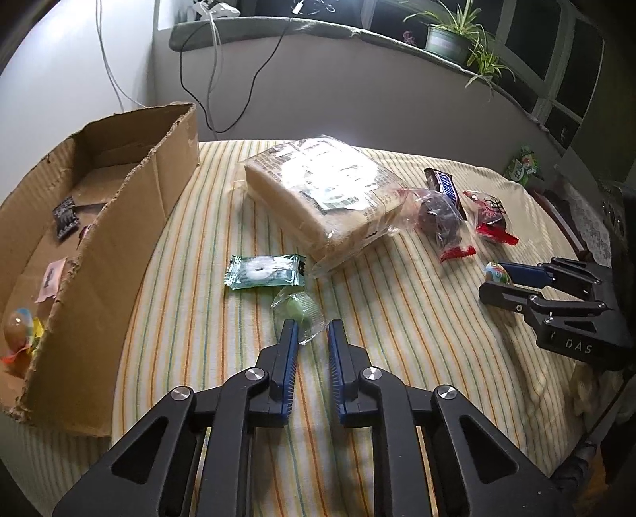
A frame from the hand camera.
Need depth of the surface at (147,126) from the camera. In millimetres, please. Approximately 177 millimetres.
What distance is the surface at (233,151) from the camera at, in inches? Its depth is about 9.2 inches.
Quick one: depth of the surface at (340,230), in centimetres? About 13.9 centimetres.
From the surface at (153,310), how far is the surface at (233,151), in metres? approx 0.189 metres
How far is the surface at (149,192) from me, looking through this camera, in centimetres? The depth is 11.8 centimetres.
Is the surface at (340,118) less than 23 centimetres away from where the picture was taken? No
